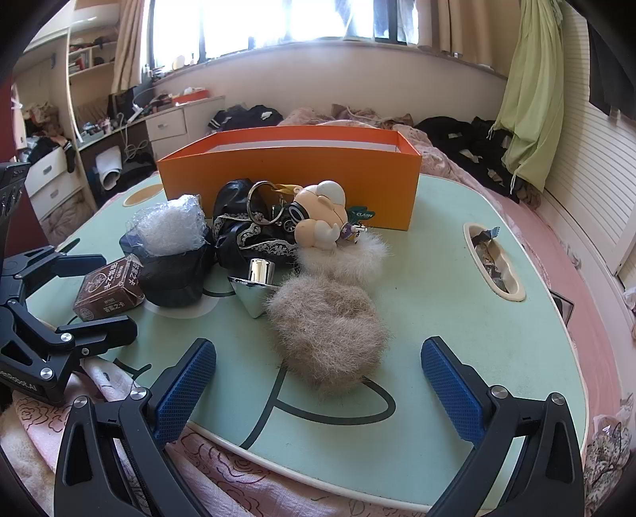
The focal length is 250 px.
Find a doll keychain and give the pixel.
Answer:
[322, 214]

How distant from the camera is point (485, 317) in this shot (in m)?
0.150

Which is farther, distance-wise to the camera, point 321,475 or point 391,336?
point 391,336

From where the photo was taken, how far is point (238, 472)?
0.242ft

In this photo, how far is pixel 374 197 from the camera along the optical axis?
0.207 metres

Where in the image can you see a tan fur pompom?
(329, 334)

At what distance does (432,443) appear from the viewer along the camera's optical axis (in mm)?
87

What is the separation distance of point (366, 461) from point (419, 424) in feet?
0.109

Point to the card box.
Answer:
[111,290]

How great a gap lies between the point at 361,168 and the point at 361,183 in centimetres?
1.5

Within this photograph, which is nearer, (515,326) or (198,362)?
(198,362)

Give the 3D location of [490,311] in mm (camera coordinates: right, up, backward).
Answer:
(135, -33, -154)

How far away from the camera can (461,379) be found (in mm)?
76

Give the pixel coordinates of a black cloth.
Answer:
(247, 230)

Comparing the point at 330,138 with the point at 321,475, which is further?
the point at 330,138

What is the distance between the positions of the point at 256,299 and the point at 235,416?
66mm

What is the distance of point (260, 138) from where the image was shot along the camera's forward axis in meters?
0.290

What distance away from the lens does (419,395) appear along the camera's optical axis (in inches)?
4.30

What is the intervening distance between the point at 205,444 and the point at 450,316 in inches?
6.52

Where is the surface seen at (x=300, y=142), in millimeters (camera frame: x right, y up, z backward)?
(-23, 164, -287)

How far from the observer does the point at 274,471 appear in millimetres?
77

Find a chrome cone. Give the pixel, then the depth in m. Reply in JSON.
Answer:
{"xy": [254, 290], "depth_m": 0.132}
